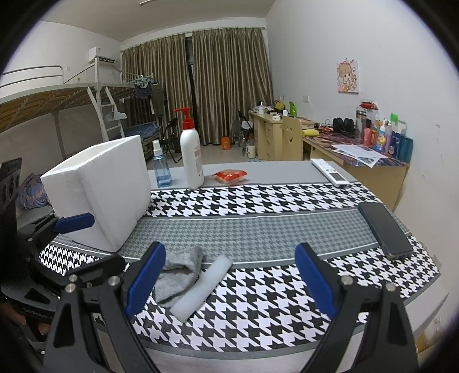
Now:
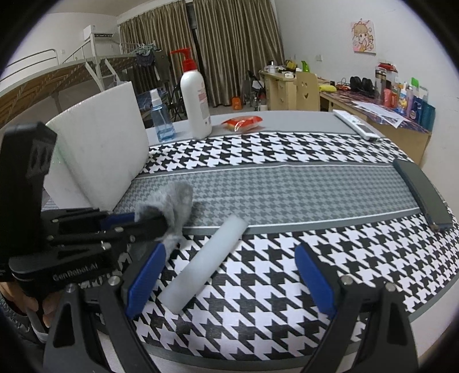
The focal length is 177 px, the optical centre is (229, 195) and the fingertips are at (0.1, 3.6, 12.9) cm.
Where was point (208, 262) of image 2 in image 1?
[204, 287]
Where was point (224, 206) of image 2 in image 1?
[214, 248]
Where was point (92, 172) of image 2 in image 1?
[109, 212]
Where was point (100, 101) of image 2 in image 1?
[115, 152]
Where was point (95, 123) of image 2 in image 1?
[111, 172]
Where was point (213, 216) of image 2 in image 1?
[206, 255]
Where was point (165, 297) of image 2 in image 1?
[175, 310]
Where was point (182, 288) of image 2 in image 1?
[187, 303]
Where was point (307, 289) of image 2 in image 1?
[273, 305]
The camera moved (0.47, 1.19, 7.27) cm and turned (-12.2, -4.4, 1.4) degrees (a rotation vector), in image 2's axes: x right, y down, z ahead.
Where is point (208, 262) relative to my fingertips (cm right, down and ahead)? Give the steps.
Same point in image 1: (204, 287)
Lens distortion: too large to triangulate
Depth ~ 13.7 cm
Right of the camera ~ -1.8 cm
Down from the camera ~ 5.5 cm
Offset = (right, down, depth) - fingertips = (-1.8, 5.5, 13.7) - (0.1, 3.6, 12.9) = (-1.9, 1.9, 0.8) cm
Between the fingers? no
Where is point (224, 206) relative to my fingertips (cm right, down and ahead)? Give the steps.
Same point in image 1: (214, 248)
Lens distortion: small
Corrected for the turn = (214, 248) rotated by (12.2, 4.4, -1.4) degrees = (229, 209)
Shift in x = 229 - 224 = 5 px, too small to triangulate
Depth ~ 19.9 cm
Right of the camera = (x - centre x) * depth / focal length = (224 - 229) * 19.9 / 177 = -0.6 cm
Down from the camera = (y - centre y) * depth / focal length = (206 - 195) * 19.9 / 177 = 1.2 cm
Offset = (right, down, depth) - fingertips = (-0.6, 1.2, 19.9) - (0.1, 3.6, 12.9) = (-0.7, -2.4, 7.0) cm
Between the fingers? no
